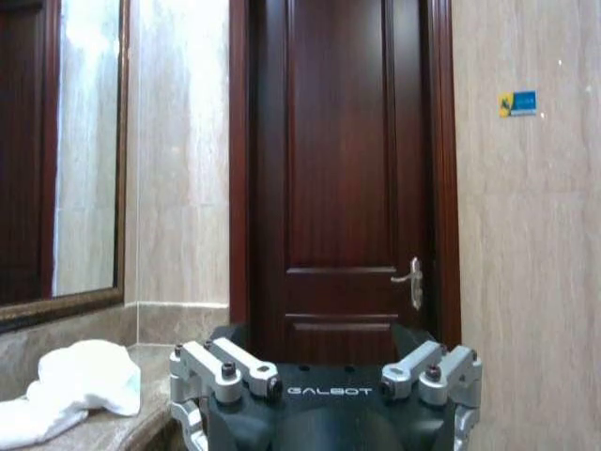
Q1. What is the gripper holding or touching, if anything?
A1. Nothing that can be seen

Q2. depth check: the towel near (69, 389) beyond the spot at (445, 329)? (Y/N)
A2. N

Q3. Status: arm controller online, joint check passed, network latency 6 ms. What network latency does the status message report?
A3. The status message reports a network latency of 6 ms.

Q4. Can you tell how far the spot at (99, 186) is from the camera? No need to be exact.
A4. roughly 4ft

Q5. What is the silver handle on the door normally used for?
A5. Opening and closing the door

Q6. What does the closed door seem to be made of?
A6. The door seems to be made of dark, reddish-brown wood.

